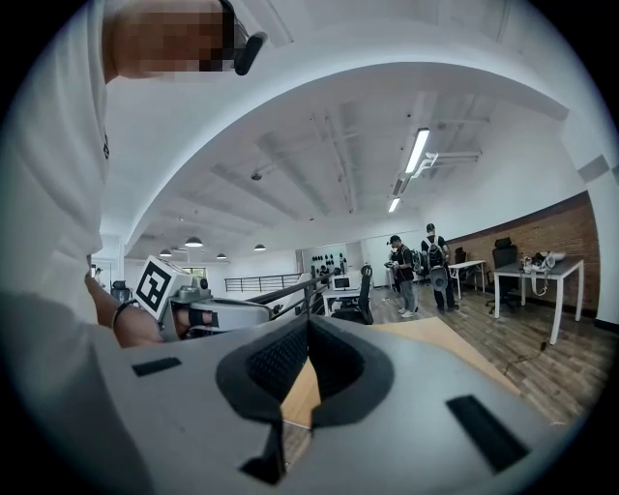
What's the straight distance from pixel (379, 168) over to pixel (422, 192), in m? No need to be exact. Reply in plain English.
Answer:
roughly 2.1 m
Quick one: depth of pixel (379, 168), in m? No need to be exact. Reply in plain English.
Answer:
Its depth is about 3.3 m.
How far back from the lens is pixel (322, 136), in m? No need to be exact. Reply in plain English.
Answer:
2.3 m.
